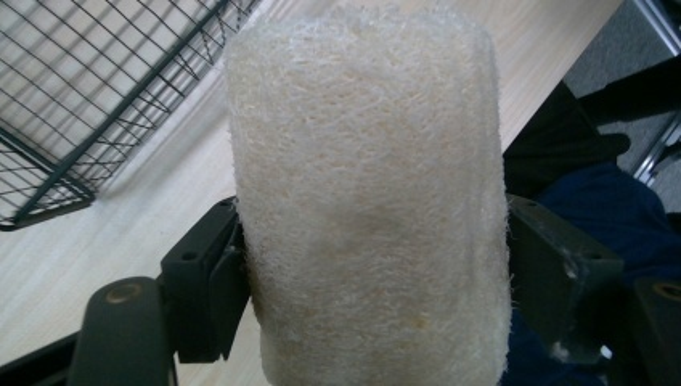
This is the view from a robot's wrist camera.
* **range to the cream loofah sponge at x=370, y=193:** 0.064 metres.
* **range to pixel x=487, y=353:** 0.076 metres.
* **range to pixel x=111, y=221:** 0.221 metres.
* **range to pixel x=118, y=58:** 0.211 metres.
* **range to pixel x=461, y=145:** 0.066 metres.
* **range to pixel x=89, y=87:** 0.209 metres.
